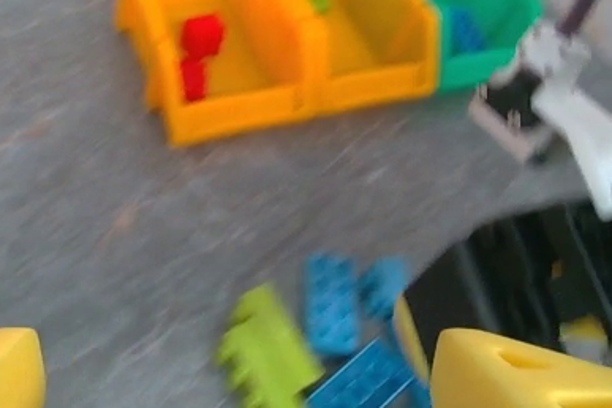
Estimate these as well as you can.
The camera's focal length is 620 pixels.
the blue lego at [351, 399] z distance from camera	363 millimeters.
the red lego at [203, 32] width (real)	35 millimeters.
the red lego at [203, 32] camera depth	515 millimeters.
